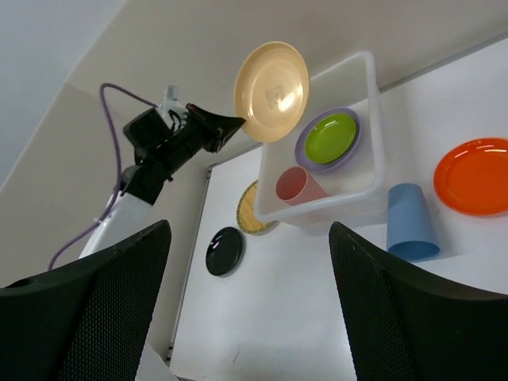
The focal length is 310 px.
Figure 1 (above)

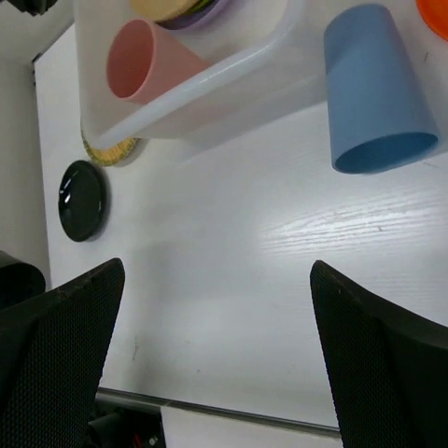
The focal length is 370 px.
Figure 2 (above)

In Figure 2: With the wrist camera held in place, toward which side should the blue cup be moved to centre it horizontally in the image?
left
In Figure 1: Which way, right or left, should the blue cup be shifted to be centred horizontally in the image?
left
